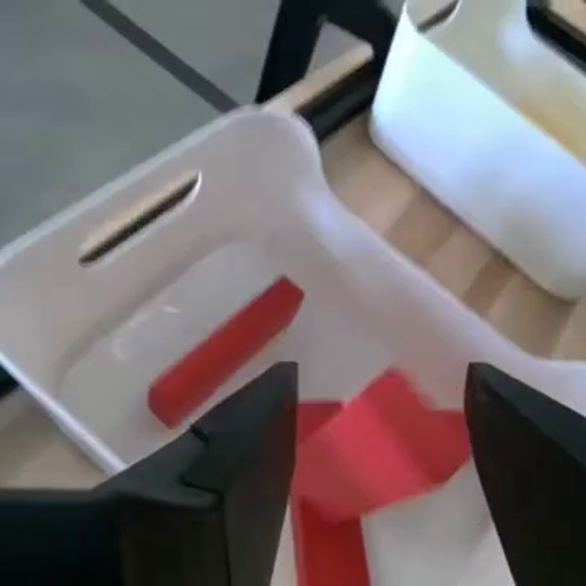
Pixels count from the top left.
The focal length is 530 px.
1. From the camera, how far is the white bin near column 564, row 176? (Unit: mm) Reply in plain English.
From where the picture was taken, the white bin near column 564, row 176 is about 268 mm away.
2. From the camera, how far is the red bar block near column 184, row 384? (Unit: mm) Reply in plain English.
From where the picture was taken, the red bar block near column 184, row 384 is about 205 mm away.
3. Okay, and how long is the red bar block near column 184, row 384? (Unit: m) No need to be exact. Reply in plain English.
Measured end to end, the red bar block near column 184, row 384 is approximately 0.08 m.
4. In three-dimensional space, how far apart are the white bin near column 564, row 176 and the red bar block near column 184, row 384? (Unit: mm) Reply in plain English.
The white bin near column 564, row 176 and the red bar block near column 184, row 384 are 209 mm apart.
